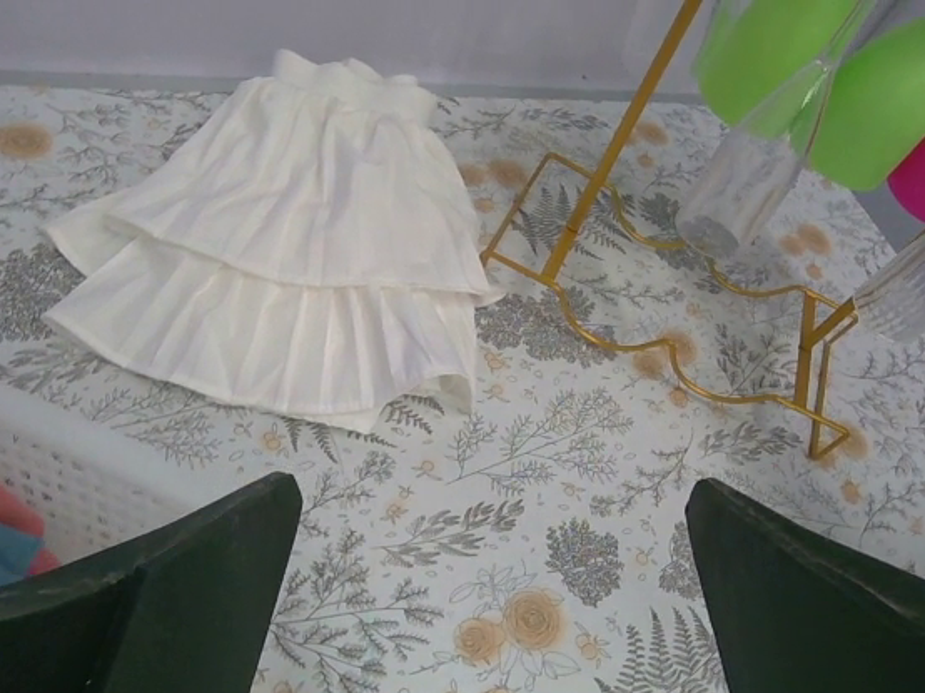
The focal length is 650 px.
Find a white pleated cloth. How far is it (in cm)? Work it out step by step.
Position in the image: (291, 271)
Edges: (109, 195), (483, 271)
Apparent size = sqrt((483 - 109)**2 + (271 - 195)**2) = 382 px
Real size ~ 28.8 cm
Depth = focal length * real size / apparent size = 650 * 28.8 / 382 = 49.0 cm
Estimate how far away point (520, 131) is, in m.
0.679
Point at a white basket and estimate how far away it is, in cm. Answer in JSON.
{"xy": [102, 491], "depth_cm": 31.3}
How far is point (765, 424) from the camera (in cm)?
57.4
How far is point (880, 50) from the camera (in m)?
0.426
